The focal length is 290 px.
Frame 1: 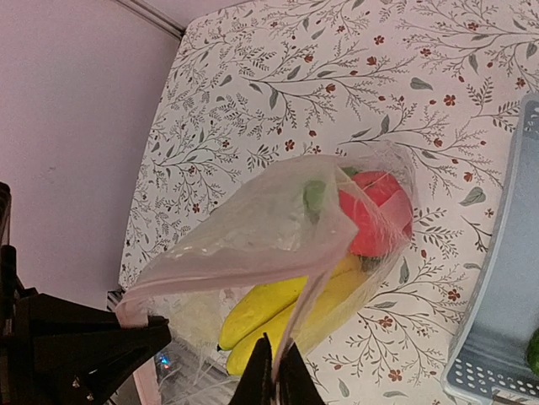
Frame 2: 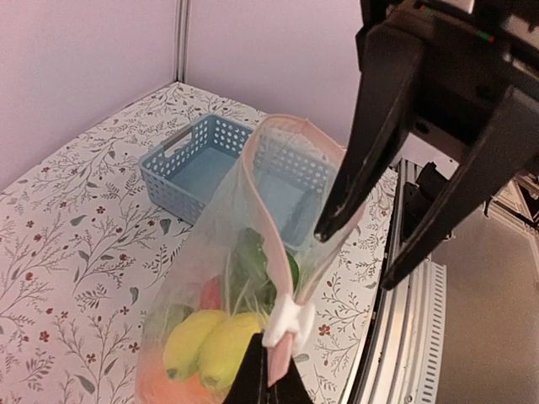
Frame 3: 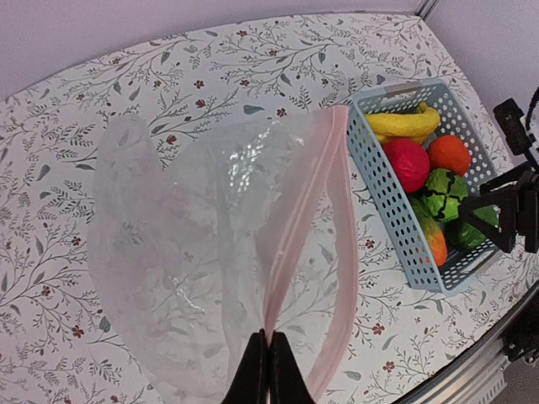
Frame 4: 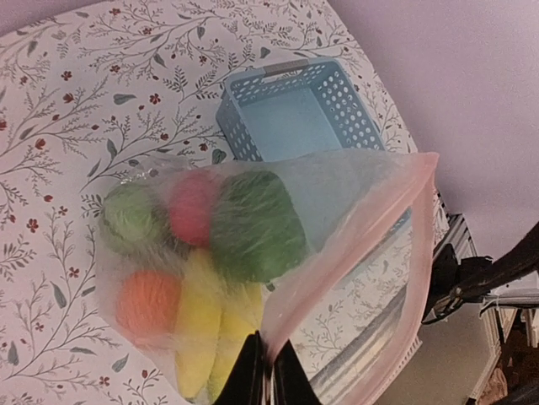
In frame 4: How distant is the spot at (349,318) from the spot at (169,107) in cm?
42.4 centimeters

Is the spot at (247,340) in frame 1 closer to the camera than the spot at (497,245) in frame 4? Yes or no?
yes

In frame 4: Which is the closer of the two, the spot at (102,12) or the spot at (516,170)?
the spot at (102,12)

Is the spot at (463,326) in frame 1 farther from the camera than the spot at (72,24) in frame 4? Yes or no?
no

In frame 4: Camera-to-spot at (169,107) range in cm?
37.4 centimeters

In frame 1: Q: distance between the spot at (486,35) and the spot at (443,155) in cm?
19.5 centimeters

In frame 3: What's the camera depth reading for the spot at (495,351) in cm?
35.3 centimeters

